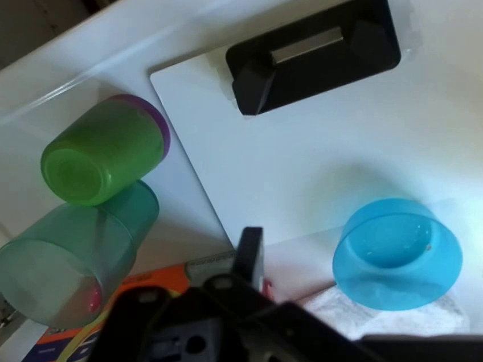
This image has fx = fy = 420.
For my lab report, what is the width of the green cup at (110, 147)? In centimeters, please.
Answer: approx. 6.6 cm
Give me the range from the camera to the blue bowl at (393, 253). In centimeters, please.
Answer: approx. 43.8 cm
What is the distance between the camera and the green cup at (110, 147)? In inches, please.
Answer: approx. 12.8 in
